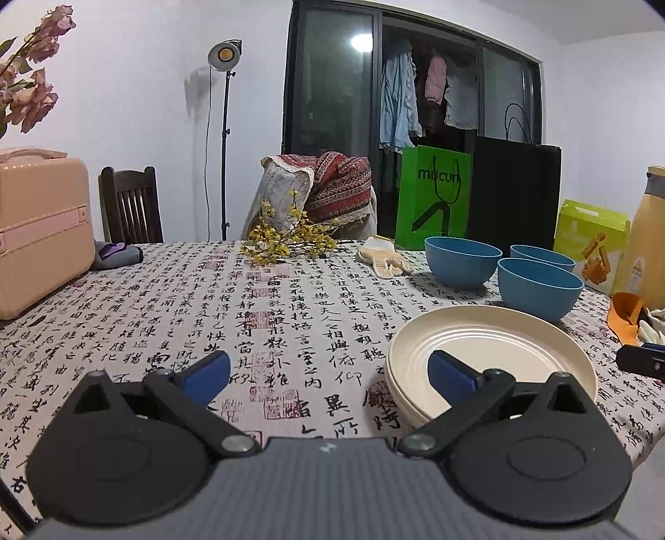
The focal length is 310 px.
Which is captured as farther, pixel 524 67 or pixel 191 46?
pixel 524 67

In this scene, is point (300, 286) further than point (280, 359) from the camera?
Yes

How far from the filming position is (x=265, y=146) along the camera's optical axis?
1873 mm

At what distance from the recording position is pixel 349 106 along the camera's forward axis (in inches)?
79.80

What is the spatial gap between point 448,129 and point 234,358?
3.389m

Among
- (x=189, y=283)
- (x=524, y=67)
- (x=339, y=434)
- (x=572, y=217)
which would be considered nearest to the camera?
(x=339, y=434)

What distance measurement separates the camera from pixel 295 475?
0.050m

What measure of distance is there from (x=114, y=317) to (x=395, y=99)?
2.914 metres

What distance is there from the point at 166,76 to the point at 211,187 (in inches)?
31.05

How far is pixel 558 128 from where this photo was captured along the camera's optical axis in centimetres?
216.0

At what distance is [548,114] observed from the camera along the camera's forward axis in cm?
211.9

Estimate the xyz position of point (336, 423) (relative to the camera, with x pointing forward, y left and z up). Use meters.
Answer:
(0.222, -0.005, -0.114)

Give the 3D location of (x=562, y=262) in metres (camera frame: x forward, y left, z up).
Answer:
(0.533, -0.503, 0.030)

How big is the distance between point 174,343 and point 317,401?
0.179 m

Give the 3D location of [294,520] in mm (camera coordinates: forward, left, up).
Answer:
(39, 6, -40)

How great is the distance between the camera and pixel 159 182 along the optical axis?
129.2 cm

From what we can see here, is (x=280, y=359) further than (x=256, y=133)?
No

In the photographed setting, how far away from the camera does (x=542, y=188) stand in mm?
653

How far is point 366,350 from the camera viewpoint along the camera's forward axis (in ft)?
1.074

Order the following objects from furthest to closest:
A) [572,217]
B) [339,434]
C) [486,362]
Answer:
1. [572,217]
2. [486,362]
3. [339,434]

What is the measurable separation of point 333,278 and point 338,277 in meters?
0.013

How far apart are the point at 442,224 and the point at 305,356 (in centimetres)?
60.7

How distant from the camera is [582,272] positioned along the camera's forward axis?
0.583 metres
